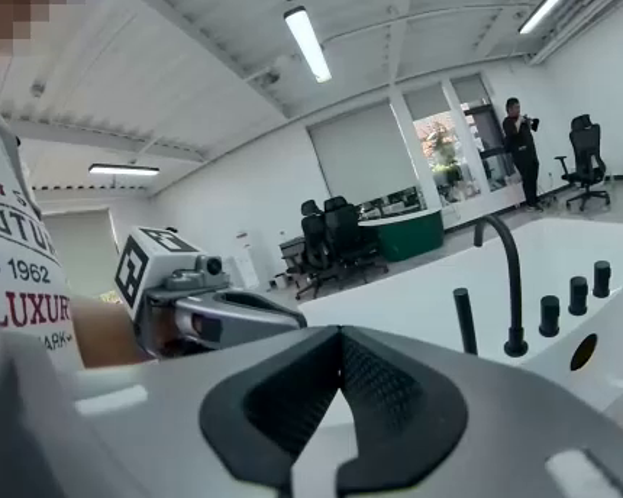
**Question:** Work out whether the point at <304, 175> or the point at <216, 99> is the more distant one.
**Answer:** The point at <304, 175> is farther.

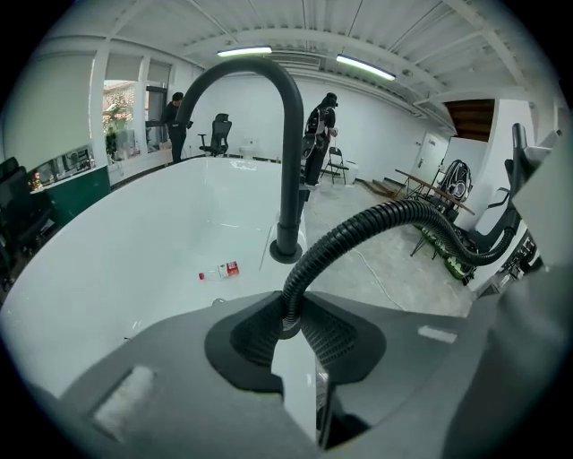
**Question:** Work out whether the point at <293, 202> or the point at <197, 223> is the more distant one.
**Answer:** The point at <197, 223> is farther.

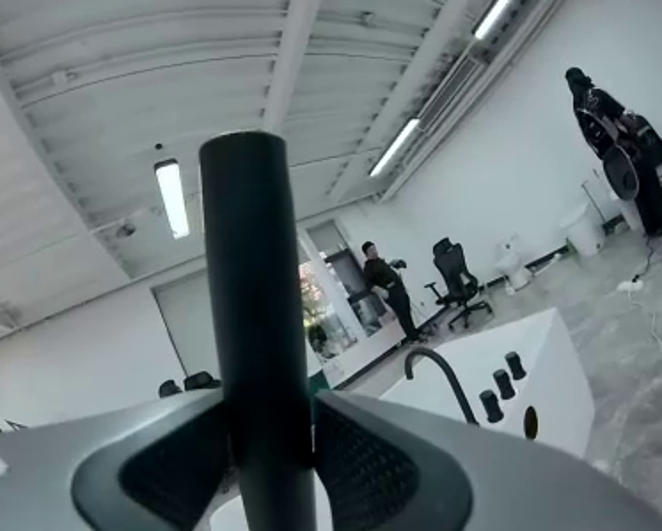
**Question:** Work out whether the point at <288, 89> or the point at <125, 327> is the more distant one.
**Answer:** The point at <125, 327> is farther.

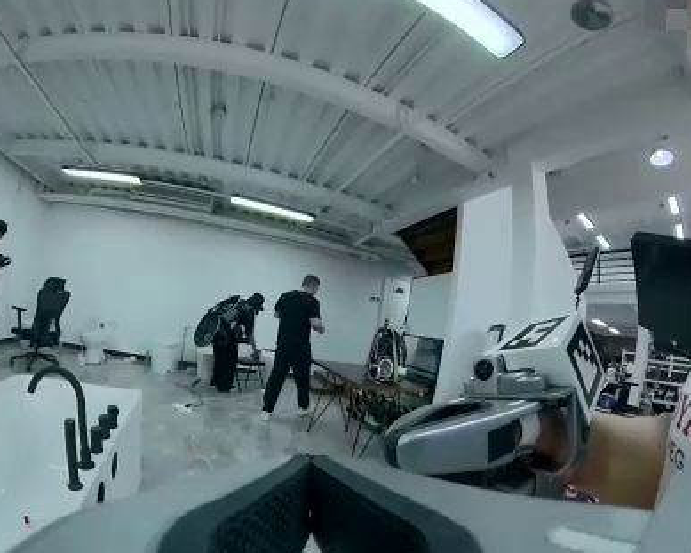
**Question:** Work out whether the point at <309, 224> or the point at <167, 144> is the more distant one.
**Answer:** The point at <309, 224> is farther.

